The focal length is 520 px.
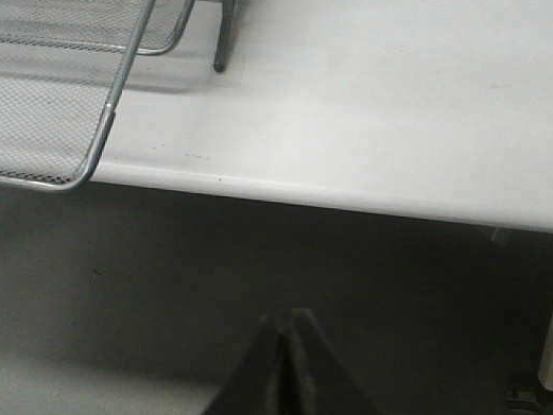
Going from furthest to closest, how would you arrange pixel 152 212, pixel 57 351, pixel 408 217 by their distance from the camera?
pixel 152 212
pixel 57 351
pixel 408 217

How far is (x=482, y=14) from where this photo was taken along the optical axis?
19.37 inches

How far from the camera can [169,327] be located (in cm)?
111.0

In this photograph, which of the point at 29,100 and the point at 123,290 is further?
the point at 123,290

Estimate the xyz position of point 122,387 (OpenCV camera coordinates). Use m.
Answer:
(-0.310, 0.364, 1.061)

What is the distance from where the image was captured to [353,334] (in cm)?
106.7

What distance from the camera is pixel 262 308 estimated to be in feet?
3.648

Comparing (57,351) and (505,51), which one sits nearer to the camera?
(505,51)

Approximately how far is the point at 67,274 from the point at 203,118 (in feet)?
2.849

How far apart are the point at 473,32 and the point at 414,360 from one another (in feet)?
2.375

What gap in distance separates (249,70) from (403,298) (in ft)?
2.466

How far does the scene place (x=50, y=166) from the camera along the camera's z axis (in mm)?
437

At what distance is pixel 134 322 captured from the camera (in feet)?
3.682

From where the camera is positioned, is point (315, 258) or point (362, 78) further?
point (315, 258)

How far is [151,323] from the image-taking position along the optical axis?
1.118 m

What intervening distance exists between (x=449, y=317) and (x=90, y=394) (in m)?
0.741

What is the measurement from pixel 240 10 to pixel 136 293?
0.794 meters

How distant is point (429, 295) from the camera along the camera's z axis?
3.572 ft

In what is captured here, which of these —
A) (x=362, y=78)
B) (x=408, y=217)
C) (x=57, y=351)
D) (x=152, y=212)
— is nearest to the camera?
(x=408, y=217)

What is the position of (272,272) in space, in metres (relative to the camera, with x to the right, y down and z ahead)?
(-0.009, 0.142, 1.144)

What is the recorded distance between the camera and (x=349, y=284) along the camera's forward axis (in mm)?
1116

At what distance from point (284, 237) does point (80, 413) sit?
54.8 cm

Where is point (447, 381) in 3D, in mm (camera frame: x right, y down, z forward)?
(329, 335, 1009)
